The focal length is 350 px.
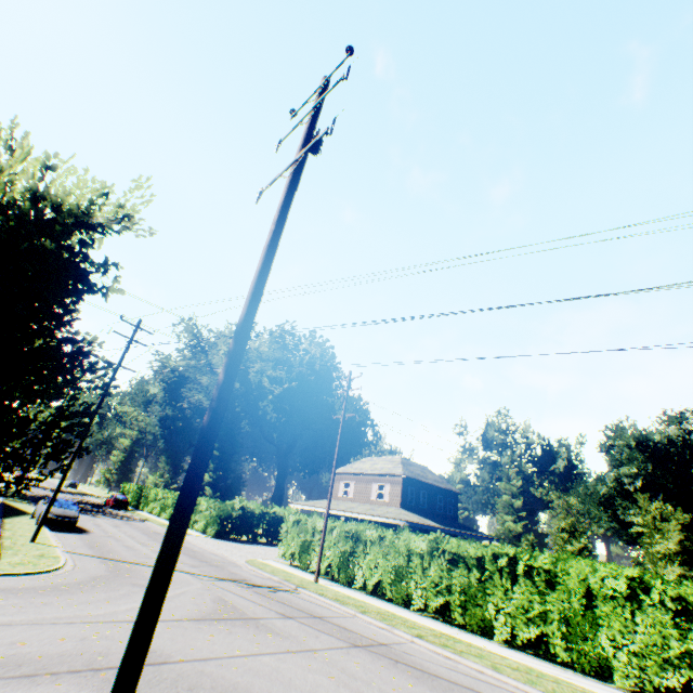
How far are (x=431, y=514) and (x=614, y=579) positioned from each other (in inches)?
1033

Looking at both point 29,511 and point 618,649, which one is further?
point 29,511

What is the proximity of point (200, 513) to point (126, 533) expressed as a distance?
358 inches

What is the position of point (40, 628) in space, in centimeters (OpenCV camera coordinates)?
(-682, 629, 772)

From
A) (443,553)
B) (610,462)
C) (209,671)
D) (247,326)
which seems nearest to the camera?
(247,326)

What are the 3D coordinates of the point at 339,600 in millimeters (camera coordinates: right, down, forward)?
(-304, 10952, 14945)

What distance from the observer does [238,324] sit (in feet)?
16.6

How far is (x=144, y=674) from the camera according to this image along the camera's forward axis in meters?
6.61

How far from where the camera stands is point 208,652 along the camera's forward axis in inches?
315

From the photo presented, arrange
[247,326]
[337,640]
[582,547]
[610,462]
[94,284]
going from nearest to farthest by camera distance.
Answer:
[247,326]
[94,284]
[337,640]
[582,547]
[610,462]

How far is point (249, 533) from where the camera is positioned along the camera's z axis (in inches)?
1314

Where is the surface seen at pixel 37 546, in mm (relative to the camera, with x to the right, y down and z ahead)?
(-13508, 8730, 15141)

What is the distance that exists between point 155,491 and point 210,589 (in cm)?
3711

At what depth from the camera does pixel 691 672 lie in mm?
9273

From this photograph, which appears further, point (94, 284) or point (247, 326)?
point (94, 284)

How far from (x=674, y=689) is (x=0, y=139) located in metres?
19.1

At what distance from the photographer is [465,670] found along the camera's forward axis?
9750 mm

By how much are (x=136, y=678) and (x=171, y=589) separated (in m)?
11.5

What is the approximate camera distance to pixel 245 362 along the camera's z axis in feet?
229

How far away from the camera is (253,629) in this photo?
998 centimetres

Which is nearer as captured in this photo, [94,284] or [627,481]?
[94,284]

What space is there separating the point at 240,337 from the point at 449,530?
33.7m

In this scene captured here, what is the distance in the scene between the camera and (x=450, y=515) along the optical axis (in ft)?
123
